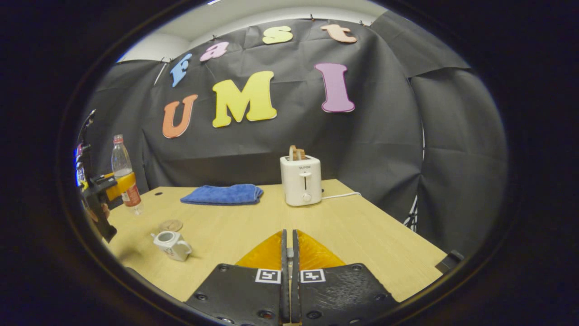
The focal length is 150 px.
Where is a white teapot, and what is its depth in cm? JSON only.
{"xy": [172, 244], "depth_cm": 18.5}
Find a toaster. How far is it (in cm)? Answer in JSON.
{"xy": [301, 180], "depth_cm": 48.3}
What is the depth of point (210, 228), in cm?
36.7
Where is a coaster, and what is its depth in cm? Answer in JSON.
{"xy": [171, 225], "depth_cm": 34.7}
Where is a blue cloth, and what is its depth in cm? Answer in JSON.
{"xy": [222, 194], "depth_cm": 60.5}
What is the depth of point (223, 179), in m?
0.82
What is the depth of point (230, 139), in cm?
74.1
